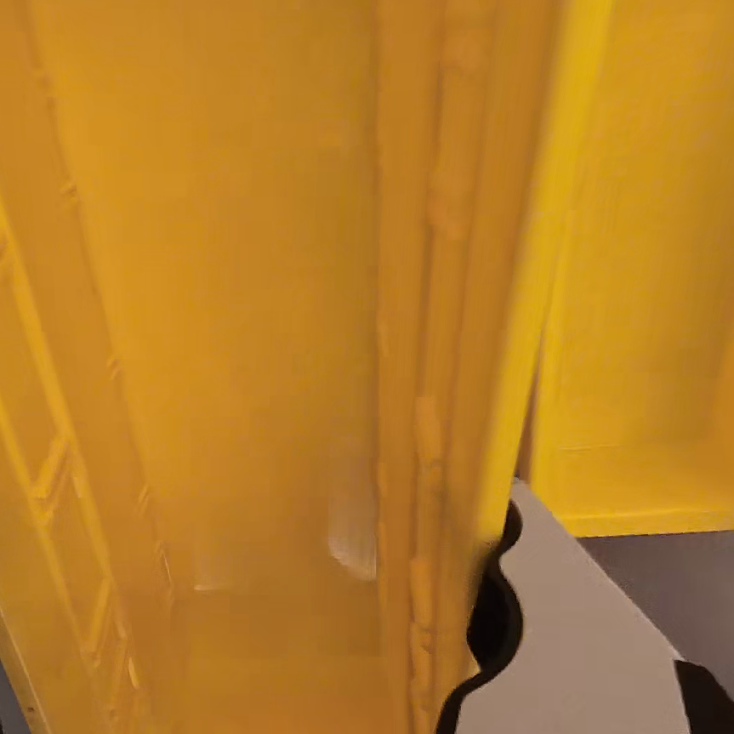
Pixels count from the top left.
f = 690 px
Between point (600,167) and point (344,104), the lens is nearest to point (344,104).
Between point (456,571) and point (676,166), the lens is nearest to point (456,571).
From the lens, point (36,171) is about 15.4 cm away.
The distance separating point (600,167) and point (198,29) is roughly 17.8 cm.
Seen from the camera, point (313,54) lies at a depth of 17.4 cm.
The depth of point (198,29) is 16.9 cm.
